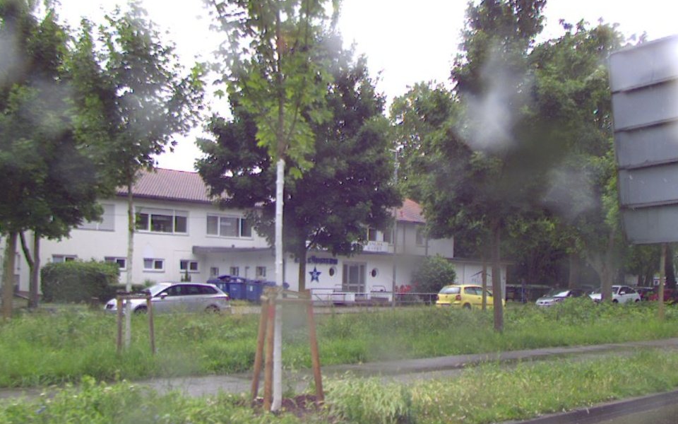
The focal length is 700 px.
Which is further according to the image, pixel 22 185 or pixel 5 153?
pixel 22 185

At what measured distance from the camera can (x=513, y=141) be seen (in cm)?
1700

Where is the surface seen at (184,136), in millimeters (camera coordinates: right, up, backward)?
(-2577, 1200, -11745)

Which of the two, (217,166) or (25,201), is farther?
(217,166)

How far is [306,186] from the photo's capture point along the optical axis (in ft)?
73.5

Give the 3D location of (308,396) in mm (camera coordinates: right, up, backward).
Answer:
(-321, -1880, -7309)

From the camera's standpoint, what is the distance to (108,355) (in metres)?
10.4

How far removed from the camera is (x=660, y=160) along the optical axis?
52.3ft

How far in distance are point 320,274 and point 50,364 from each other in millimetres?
30327

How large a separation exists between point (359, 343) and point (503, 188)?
5.62 m

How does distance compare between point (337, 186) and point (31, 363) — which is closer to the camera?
point (31, 363)

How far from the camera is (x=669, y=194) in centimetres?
1589

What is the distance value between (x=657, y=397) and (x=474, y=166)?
21.3 ft

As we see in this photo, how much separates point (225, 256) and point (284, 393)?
36532 mm

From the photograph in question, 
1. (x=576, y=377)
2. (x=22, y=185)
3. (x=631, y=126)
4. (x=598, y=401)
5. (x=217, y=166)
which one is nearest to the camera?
(x=598, y=401)

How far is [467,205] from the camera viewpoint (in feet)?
52.5

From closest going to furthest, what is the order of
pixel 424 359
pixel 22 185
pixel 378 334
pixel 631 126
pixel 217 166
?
pixel 424 359 < pixel 378 334 < pixel 631 126 < pixel 22 185 < pixel 217 166

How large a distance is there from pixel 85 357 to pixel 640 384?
26.5ft

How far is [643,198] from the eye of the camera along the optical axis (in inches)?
646

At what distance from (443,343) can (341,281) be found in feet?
83.6

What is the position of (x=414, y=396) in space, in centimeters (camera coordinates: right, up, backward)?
(80, -186, -724)

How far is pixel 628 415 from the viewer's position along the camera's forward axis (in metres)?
9.31

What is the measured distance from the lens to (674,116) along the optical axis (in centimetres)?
1569
